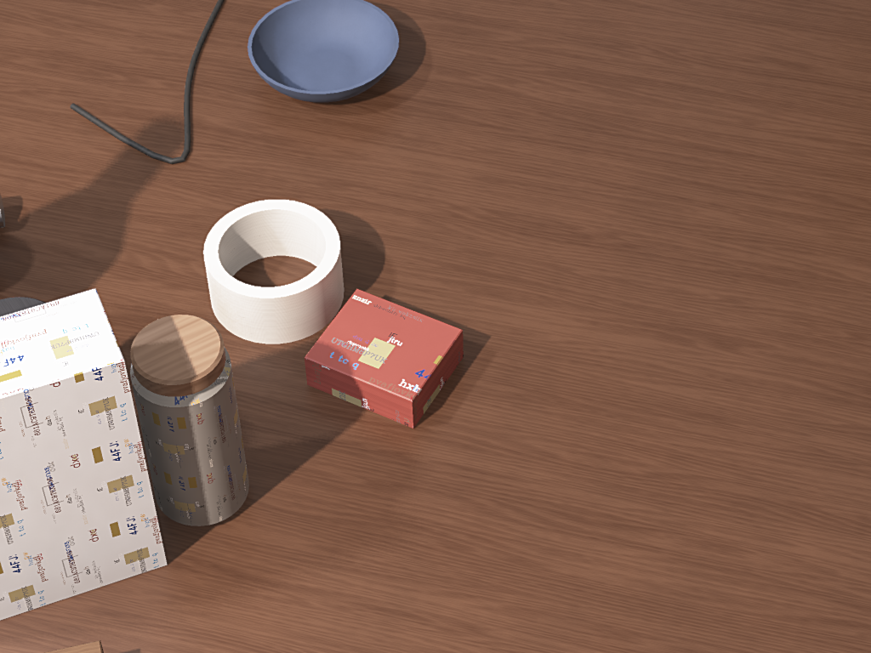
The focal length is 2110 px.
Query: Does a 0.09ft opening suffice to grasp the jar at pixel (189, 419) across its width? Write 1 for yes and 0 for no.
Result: 0
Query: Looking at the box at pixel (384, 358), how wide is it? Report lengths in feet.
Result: I'd say 0.3ft.
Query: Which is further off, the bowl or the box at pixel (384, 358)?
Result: The bowl, by depth.
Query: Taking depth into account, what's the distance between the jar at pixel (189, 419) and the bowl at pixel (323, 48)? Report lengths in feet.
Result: That's roughly 1.6ft.
